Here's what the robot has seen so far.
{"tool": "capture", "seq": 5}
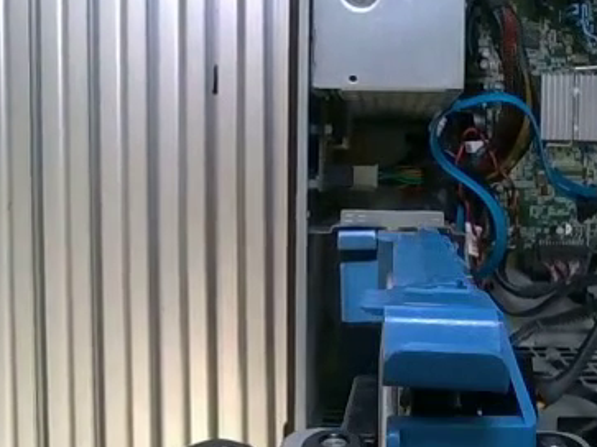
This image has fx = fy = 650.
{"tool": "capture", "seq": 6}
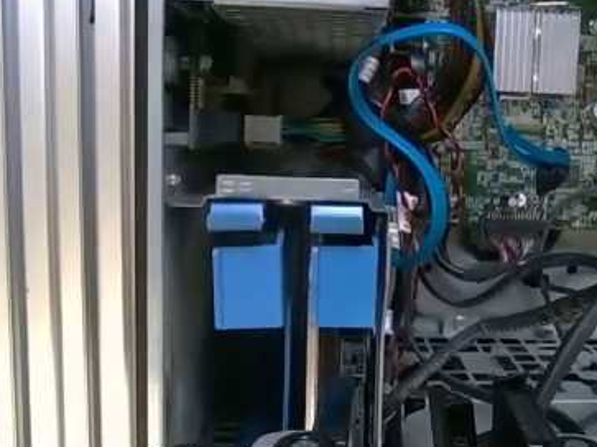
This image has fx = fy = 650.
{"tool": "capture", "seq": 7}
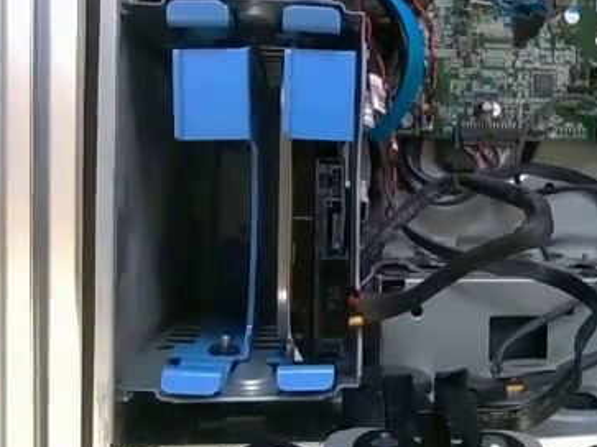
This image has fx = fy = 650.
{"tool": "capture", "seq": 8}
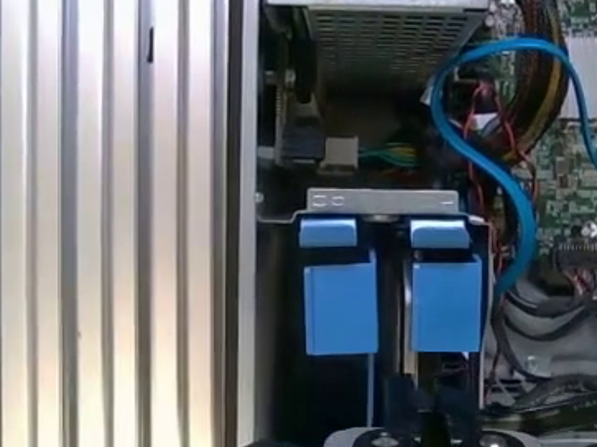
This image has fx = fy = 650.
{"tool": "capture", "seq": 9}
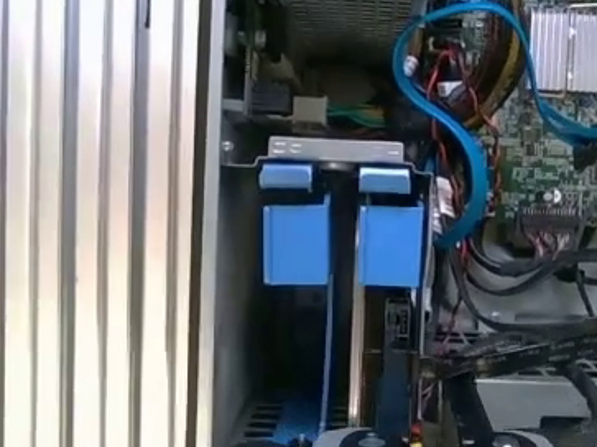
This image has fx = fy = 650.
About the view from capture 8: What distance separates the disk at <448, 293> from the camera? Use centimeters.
Estimated at 18.6 cm.

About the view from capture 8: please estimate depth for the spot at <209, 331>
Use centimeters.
Roughly 34.5 cm from the viewpoint.

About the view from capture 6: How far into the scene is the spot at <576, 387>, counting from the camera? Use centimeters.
That's 28.2 cm.

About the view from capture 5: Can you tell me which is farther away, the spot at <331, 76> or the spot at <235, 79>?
The spot at <235, 79>, I'd say.

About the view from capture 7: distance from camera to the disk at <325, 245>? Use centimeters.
The depth is 19.4 cm.

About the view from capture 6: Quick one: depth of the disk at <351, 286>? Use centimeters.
20.4 cm.

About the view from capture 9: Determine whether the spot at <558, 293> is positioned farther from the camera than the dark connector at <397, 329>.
yes

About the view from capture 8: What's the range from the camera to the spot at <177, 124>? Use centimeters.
It's roughly 34.4 cm from the lens.

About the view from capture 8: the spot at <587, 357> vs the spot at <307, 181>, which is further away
It's the spot at <587, 357>.

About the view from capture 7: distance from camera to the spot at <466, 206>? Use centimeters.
That's 33.5 cm.

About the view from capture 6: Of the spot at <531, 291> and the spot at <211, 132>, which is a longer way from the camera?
The spot at <531, 291> is the farther one.

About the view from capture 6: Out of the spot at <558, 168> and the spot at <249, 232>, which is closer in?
The spot at <249, 232> is closest.

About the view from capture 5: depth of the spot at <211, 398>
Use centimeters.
Looks like 44.6 cm.

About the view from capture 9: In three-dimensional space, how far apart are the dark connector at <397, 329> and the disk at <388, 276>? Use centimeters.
About 2.0 cm, straight-line.

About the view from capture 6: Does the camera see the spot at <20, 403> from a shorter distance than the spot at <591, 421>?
no

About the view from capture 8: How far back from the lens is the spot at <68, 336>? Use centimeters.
Depth: 34.9 cm.

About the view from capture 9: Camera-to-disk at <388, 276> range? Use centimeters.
21.1 cm.

